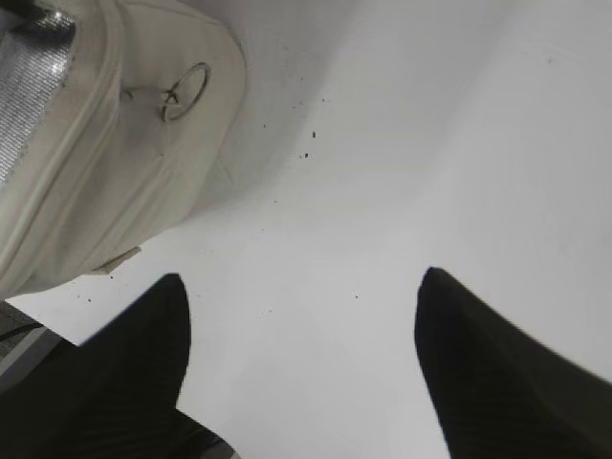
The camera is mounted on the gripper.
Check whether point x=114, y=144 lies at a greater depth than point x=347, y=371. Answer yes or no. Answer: no
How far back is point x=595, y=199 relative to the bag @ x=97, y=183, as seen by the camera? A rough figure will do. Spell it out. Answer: five centimetres
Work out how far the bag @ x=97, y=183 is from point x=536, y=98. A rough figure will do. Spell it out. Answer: twenty centimetres
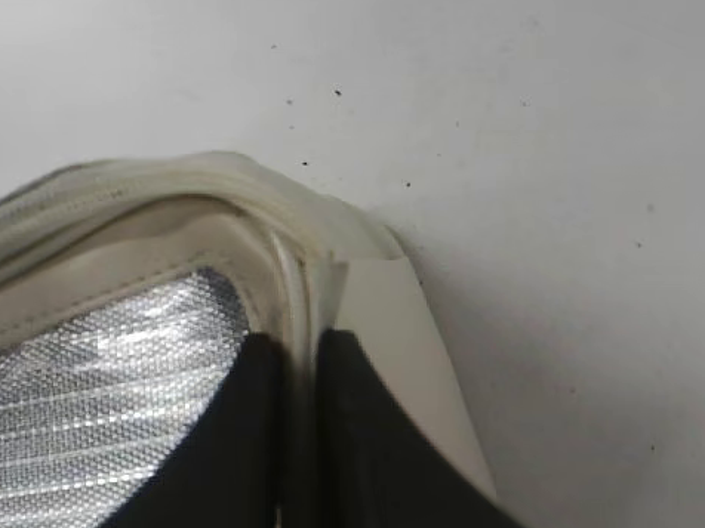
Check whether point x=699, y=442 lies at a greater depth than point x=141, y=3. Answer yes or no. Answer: no
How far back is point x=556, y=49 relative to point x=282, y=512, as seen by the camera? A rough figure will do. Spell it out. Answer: thirteen centimetres
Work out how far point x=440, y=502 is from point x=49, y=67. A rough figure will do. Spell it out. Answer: twenty-eight centimetres
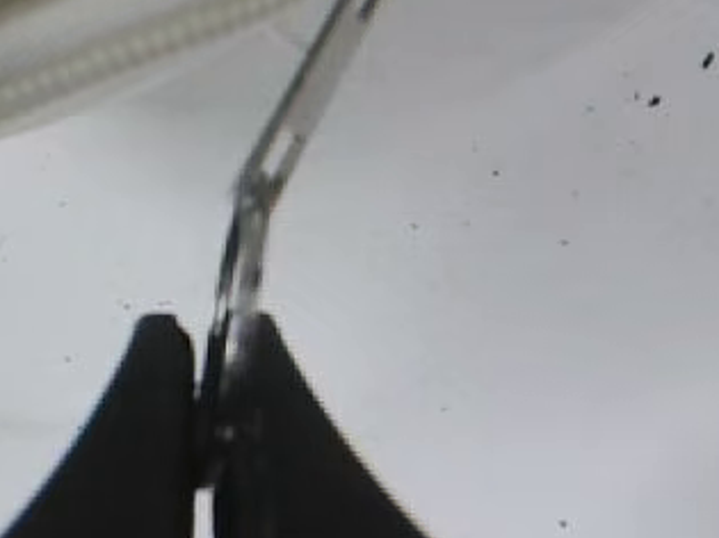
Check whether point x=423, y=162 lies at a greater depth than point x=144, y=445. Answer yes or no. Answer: yes
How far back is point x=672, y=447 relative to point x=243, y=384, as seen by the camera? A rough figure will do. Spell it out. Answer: thirteen centimetres
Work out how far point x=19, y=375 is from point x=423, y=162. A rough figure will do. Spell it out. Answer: nine centimetres
